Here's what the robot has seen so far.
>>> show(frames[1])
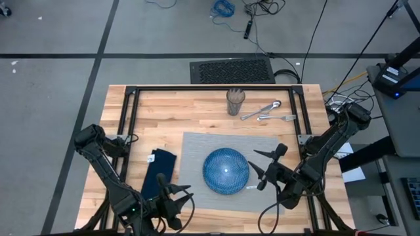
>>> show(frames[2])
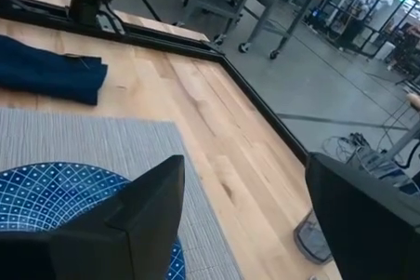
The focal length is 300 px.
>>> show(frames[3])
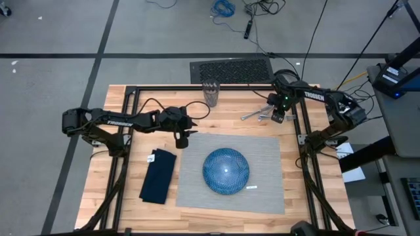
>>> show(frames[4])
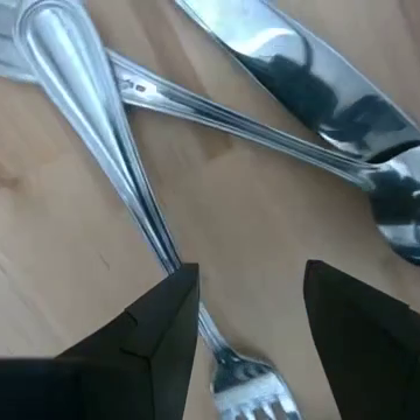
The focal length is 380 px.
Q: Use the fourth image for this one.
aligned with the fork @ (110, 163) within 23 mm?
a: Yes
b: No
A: b
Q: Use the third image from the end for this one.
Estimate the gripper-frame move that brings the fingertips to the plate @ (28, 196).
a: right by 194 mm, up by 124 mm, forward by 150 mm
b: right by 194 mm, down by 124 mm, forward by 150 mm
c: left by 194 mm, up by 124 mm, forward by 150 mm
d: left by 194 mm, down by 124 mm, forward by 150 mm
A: d
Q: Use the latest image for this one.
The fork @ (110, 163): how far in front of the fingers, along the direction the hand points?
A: 18 mm
